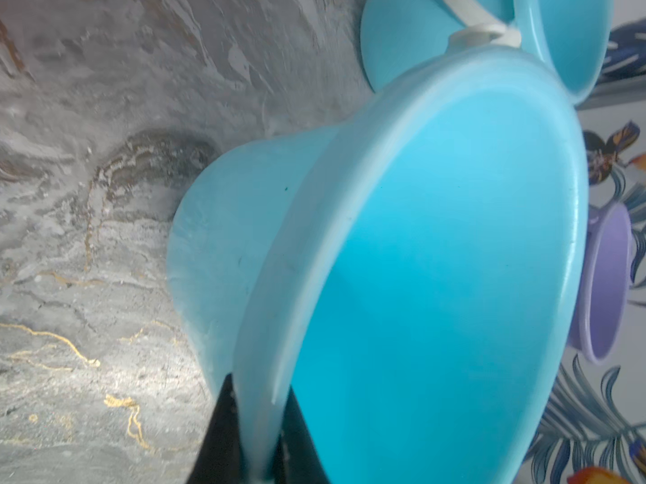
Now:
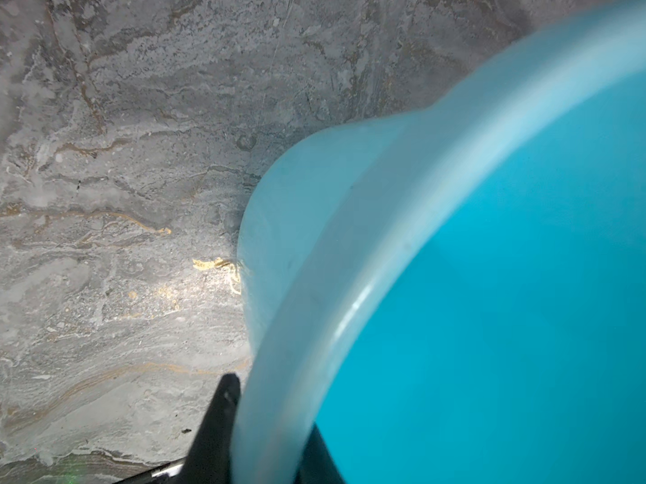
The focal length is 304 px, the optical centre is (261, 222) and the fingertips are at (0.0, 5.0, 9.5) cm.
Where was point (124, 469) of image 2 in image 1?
out of view
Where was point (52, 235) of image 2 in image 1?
out of view
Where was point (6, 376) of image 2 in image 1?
out of view
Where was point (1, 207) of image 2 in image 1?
out of view
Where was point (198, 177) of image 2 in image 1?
[143, 325]
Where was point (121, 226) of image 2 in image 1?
[59, 349]
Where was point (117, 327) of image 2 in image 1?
out of view
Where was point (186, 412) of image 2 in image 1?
out of view
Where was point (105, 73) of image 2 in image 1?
[110, 232]
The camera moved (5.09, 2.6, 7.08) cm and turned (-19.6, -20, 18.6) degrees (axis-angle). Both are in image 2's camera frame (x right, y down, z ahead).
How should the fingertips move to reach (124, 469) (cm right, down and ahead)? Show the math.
Same point in image 1: out of view, so can't triangulate
Depth by eye ≈ 25.3 cm
Right of the camera ≈ -11.4 cm
Down from the camera ≈ 19.4 cm
Offset = (right, down, depth) − fingertips = (-11.4, 19.4, 25.3) − (0.0, 5.0, 9.5) = (-11.4, 14.4, 15.8) cm
Is that point where the fingertips would close? no
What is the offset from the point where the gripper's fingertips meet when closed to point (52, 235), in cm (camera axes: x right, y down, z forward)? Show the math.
Same point in image 1: out of view, so can't triangulate
Depth by eye ≈ 18.2 cm
Right of the camera = (x − centre x) × depth / focal length = (52 − 261) × 18.2 / 304 = -12.5 cm
Down from the camera = (y − centre y) × depth / focal length = (235 − 222) × 18.2 / 304 = 0.8 cm
Offset = (right, down, depth) − fingertips = (-12.5, 0.8, 18.2) − (0.0, 5.0, 9.5) = (-12.5, -4.2, 8.7) cm
Is that point where the fingertips would close? no
